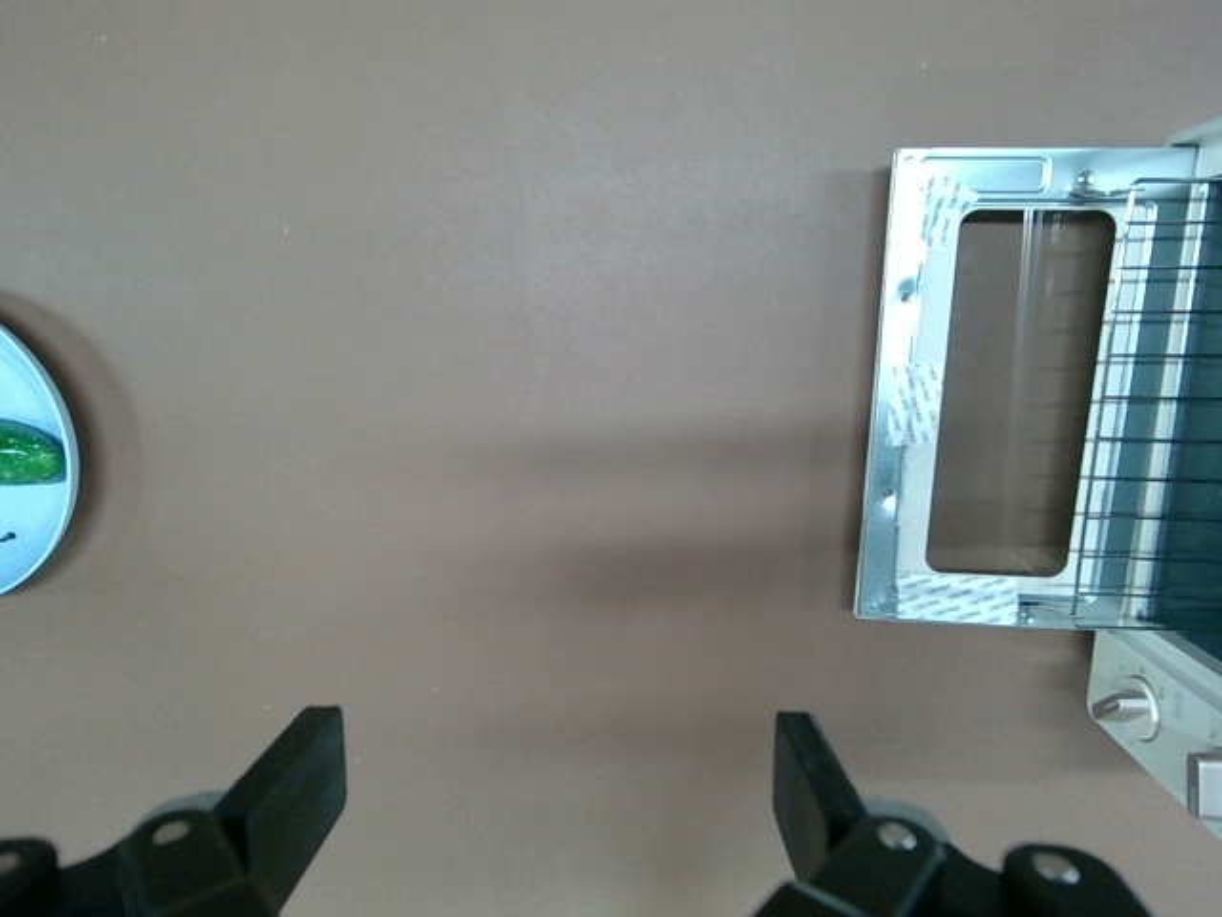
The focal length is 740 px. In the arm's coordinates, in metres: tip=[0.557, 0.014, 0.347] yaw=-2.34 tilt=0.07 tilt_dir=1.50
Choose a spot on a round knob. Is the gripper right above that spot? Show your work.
Round knob: at (1135, 705)
Spot straight below the gripper: (636, 446)
Gap right in the picture ≈ 0.292 m
Gap up in the picture ≈ -0.145 m
Picture right, in the arm's axes = (cos(yaw), sin(yaw)) = (cos(-2.34), sin(-2.34)) = (-0.696, -0.718)
Picture up, in the arm's axes = (-sin(yaw), cos(yaw)) = (0.718, -0.696)
Move = gap right × picture right + gap up × picture up = 0.292 × (-0.696, -0.718) + (-0.145) × (0.718, -0.696) = (-0.307, -0.109) m
Target = tip + move = (0.557, 0.014) + (-0.307, -0.109) = (0.250, -0.095) m
Length of the move = √((-0.307)² + (-0.109)²) = 0.326 m
Lined up (within 0.02 m)? 0.326 ≥ 0.02, so no
